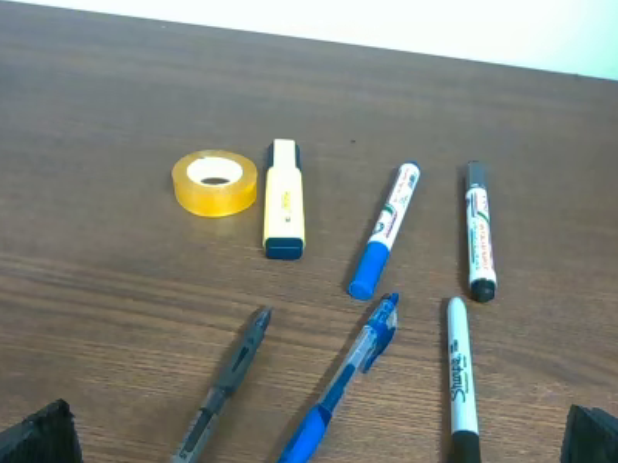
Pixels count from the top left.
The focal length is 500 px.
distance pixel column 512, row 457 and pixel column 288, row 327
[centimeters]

Around 12.9cm

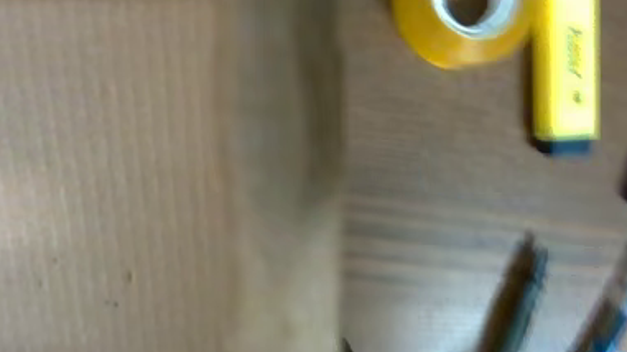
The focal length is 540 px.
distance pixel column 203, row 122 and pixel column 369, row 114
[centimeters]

Around 7.0cm

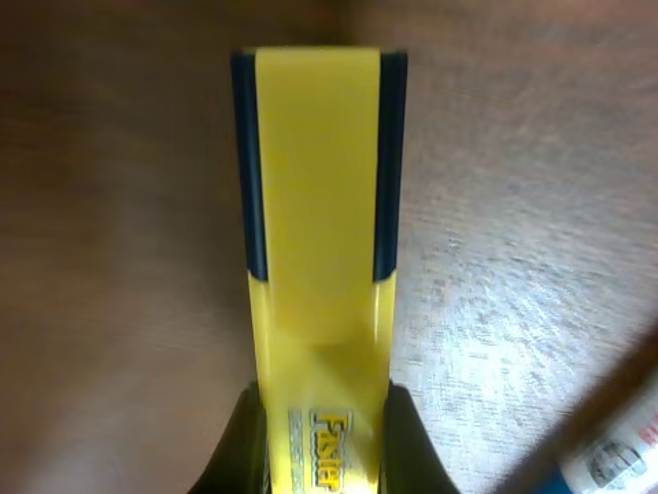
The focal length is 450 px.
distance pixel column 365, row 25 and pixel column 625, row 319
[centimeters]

Around 8.6cm

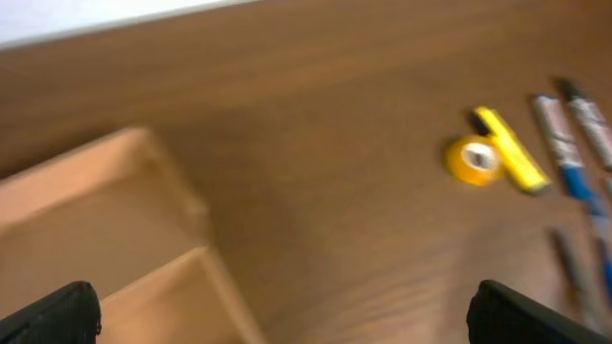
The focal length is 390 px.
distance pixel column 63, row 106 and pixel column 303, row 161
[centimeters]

Around 26.6cm

